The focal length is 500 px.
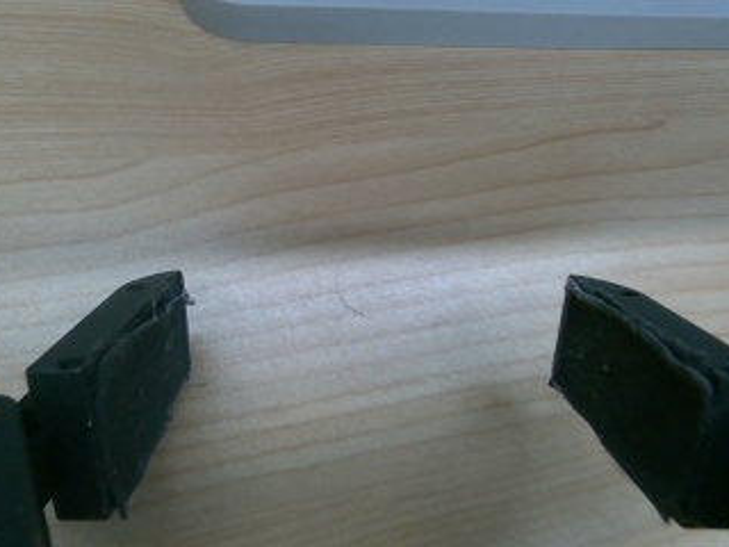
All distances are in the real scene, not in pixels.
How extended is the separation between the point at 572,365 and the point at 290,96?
0.333 ft

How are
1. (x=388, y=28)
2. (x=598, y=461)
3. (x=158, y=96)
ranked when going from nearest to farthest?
(x=598, y=461) < (x=158, y=96) < (x=388, y=28)

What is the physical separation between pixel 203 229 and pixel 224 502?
0.200ft

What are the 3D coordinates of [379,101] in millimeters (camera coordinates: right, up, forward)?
(4, 50, 145)

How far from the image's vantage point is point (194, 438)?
9.6 centimetres

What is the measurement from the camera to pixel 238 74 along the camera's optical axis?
5.53 inches

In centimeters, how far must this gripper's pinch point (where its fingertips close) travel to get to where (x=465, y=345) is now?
2.5

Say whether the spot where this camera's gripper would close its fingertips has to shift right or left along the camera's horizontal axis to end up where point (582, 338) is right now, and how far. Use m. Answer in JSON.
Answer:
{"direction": "right", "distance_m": 0.037}

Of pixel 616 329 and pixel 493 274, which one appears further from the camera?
pixel 493 274

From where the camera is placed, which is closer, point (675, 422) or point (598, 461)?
point (675, 422)

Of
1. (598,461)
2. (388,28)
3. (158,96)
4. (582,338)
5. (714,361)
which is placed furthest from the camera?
(388,28)

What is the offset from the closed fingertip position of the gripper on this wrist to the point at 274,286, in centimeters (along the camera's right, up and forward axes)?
(-2.1, 0.5, 0.0)

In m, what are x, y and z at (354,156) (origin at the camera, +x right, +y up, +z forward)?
(-0.003, 0.032, 0.135)

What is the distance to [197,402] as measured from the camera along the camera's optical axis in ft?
0.33

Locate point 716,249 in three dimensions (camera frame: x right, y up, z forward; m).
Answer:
(0.096, 0.007, 0.143)

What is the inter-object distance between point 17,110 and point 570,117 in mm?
158

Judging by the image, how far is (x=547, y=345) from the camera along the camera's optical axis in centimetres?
12.0

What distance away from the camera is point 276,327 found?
11.0 centimetres

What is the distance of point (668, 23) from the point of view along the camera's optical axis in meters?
0.17

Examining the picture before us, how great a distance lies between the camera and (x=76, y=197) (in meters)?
0.11

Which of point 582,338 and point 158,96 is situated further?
point 158,96

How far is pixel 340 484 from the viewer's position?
0.10 meters

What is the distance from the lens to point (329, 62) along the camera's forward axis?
0.15 metres

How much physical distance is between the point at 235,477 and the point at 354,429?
0.03m

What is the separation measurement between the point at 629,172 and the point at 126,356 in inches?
5.69

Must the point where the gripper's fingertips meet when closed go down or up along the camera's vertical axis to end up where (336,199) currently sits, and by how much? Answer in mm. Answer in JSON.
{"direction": "up", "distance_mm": 27}
